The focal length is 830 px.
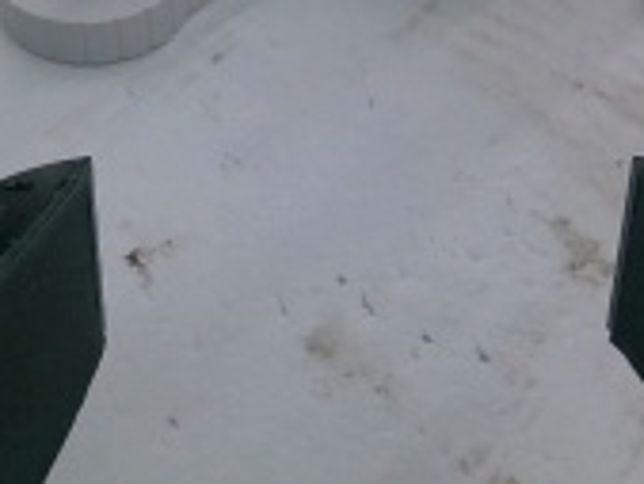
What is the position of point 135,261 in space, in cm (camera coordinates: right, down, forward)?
(-4.7, 0.5, 20.8)

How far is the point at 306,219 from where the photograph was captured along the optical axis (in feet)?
0.724

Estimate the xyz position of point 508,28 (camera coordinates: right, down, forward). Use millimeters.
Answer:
(61, -71, 274)

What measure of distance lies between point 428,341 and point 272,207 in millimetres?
54

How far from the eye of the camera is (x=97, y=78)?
24.2 cm

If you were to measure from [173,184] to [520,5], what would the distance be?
139 millimetres

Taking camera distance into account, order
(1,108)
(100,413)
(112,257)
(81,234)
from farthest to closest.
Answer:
(1,108), (112,257), (100,413), (81,234)

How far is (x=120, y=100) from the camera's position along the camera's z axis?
0.779 ft

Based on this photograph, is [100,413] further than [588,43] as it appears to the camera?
No

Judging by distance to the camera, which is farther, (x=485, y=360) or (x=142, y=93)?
(x=142, y=93)

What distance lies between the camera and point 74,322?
0.096 m

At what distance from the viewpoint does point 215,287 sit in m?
0.206

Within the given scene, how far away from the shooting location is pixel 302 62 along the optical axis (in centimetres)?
25.4

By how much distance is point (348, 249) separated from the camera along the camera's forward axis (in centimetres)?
21.7

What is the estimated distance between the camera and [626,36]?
0.278 m

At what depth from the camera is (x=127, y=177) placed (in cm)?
22.2

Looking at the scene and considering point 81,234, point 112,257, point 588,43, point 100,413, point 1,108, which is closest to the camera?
point 81,234

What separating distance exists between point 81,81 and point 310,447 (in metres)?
0.127

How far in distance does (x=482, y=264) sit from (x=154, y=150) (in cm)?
9.4

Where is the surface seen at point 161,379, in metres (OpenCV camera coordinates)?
(-0.037, 0.031, 0.191)

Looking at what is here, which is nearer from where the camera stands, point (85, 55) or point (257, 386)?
point (257, 386)

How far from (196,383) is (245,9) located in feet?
0.430
